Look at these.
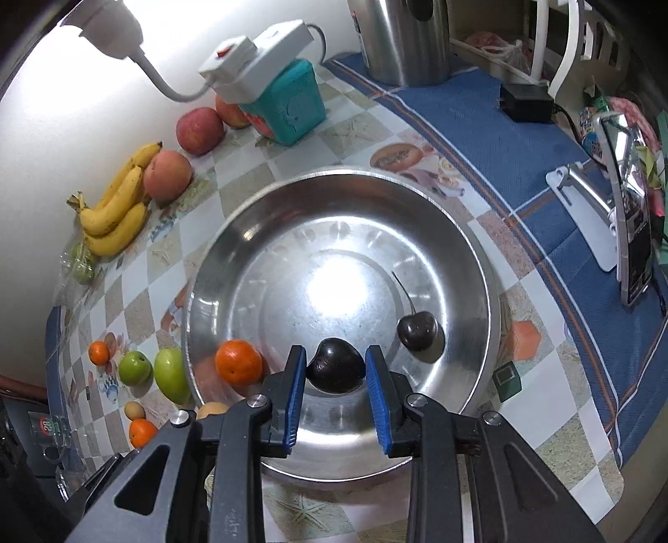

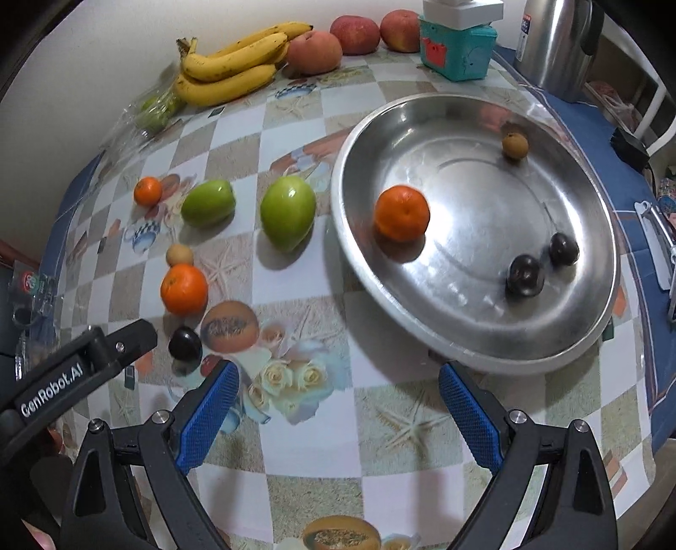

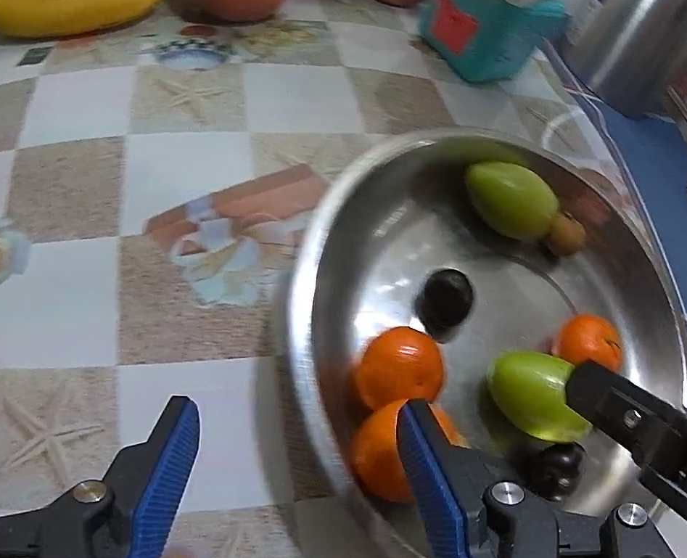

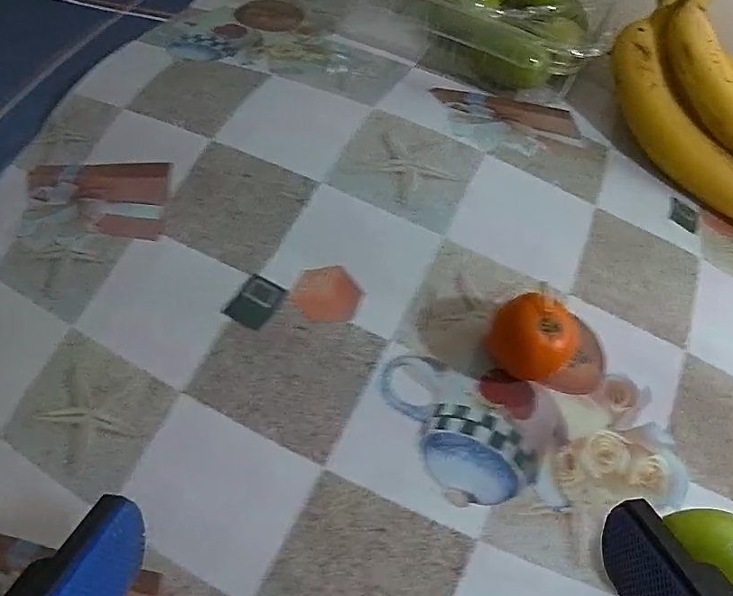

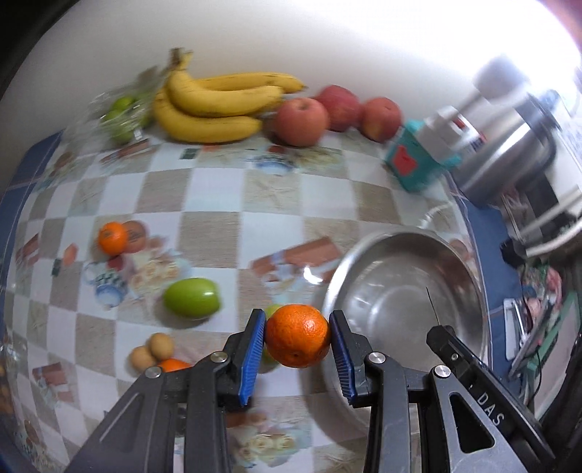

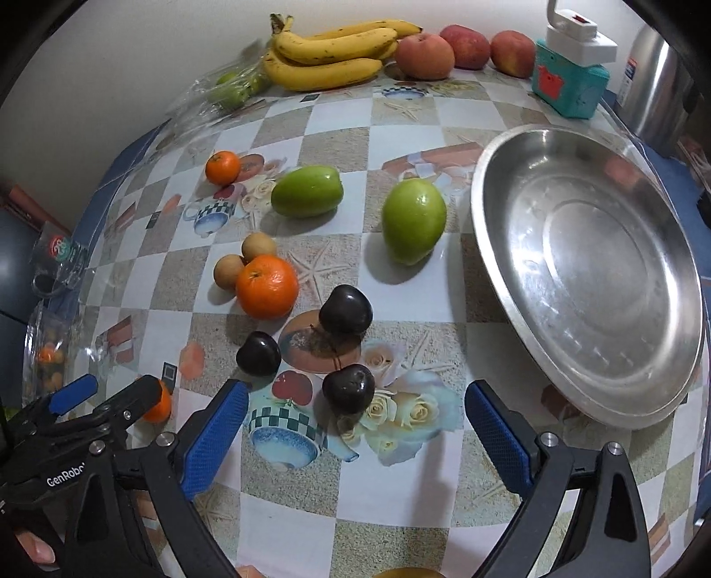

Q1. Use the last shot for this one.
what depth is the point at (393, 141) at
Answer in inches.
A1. approx. 8.2 inches

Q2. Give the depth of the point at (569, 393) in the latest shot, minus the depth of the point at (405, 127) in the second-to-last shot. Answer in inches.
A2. -5.9 inches

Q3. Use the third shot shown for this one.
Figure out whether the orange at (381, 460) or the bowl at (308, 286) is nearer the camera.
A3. the orange

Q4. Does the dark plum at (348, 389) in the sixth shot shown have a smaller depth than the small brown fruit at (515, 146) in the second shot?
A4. yes

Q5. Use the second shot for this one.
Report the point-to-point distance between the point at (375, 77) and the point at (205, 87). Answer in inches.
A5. approx. 9.4 inches

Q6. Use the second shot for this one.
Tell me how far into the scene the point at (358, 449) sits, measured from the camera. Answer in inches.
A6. approx. 5.6 inches

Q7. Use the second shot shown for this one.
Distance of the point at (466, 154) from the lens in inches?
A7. approx. 7.3 inches

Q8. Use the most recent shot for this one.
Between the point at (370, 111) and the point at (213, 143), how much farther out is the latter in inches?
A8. approx. 1.9 inches

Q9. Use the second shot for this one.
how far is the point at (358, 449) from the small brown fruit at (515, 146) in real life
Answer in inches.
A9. approx. 10.6 inches

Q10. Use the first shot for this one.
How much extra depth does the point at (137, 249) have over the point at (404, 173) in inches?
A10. approx. 3.1 inches

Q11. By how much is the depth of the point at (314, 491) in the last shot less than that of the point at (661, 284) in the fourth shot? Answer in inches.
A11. 5.0 inches

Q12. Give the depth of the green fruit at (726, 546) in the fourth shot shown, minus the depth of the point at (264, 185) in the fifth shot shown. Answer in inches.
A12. -3.3 inches

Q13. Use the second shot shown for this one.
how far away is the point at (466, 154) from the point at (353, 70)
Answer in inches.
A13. approx. 7.9 inches

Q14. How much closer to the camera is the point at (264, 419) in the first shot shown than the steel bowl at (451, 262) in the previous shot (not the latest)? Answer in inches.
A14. 6.5 inches

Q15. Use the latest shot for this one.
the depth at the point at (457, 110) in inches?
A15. approx. 8.3 inches

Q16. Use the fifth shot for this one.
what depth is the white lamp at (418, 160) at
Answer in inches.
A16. approx. 9.8 inches

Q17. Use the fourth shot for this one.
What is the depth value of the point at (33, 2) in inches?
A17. approx. 15.2 inches

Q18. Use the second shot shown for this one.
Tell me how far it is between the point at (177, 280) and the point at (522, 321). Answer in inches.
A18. approx. 9.7 inches

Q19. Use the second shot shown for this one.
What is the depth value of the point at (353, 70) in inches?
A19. approx. 9.7 inches

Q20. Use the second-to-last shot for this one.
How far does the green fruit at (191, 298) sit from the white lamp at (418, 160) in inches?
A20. approx. 12.3 inches

